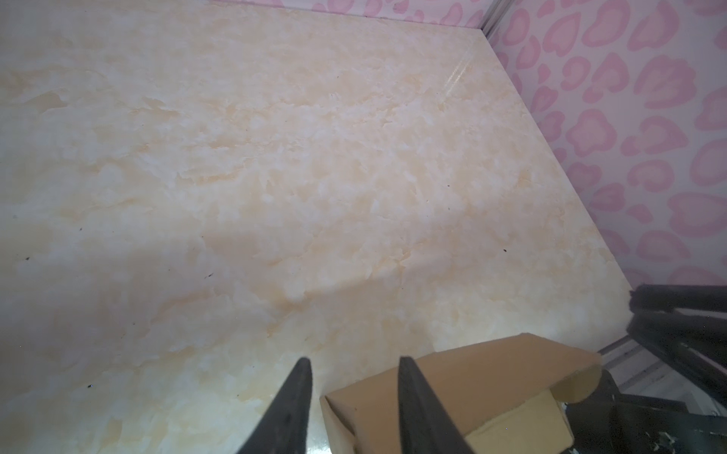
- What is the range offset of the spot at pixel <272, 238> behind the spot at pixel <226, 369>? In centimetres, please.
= 6.2
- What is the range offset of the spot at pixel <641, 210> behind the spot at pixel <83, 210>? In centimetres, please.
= 19.9
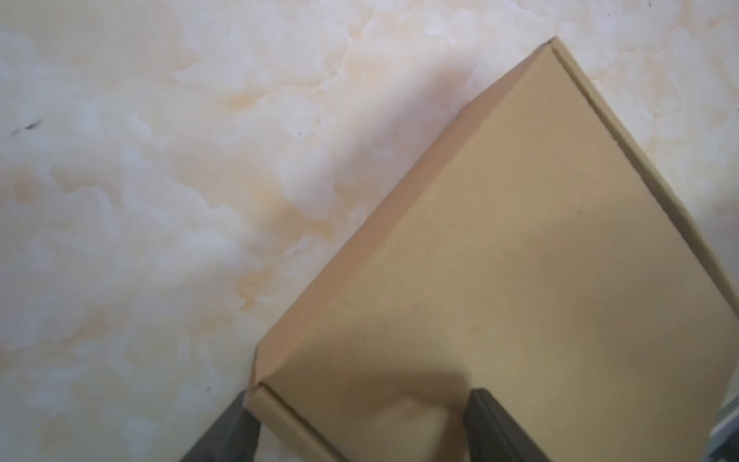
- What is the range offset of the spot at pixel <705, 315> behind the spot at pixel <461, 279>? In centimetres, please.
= 4.1
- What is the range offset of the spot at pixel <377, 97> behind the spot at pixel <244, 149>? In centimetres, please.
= 2.0
